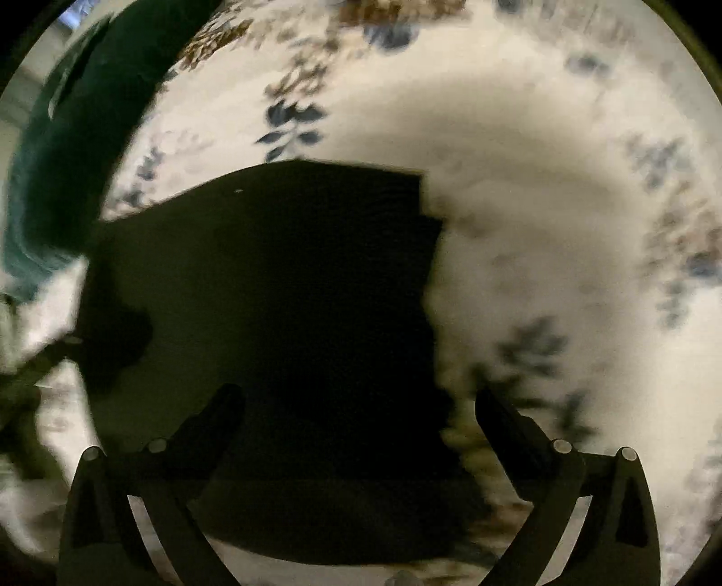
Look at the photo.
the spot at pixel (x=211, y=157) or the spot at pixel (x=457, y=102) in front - The spot at pixel (x=457, y=102)
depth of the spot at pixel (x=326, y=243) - 15.6 cm
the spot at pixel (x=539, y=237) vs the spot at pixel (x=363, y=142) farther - The spot at pixel (x=363, y=142)
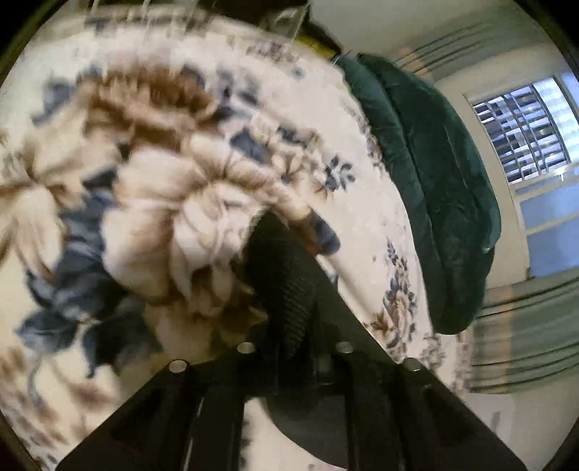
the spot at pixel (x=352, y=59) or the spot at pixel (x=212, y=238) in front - The spot at pixel (x=212, y=238)
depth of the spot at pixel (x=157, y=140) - 14.9 cm
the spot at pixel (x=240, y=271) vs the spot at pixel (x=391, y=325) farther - The spot at pixel (x=391, y=325)
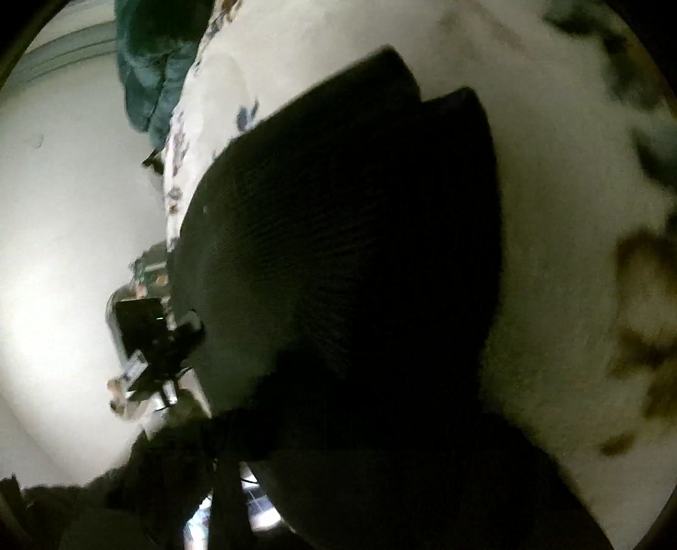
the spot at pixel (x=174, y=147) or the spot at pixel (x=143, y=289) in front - The spot at pixel (x=174, y=147)
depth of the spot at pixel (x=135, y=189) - 139.5 cm
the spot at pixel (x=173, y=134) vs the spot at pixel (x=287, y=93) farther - The spot at pixel (x=173, y=134)
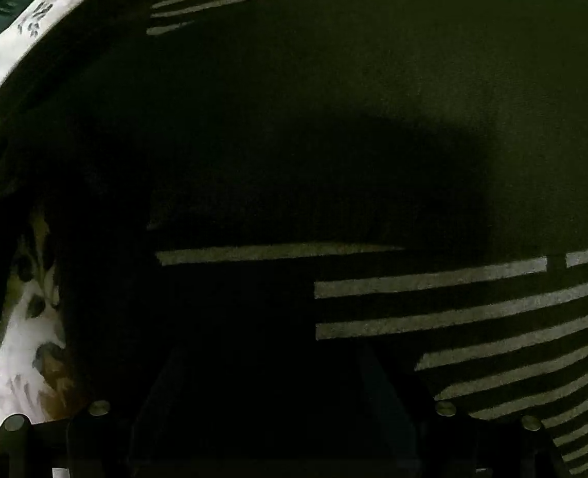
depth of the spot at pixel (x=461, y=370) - 12.7 cm
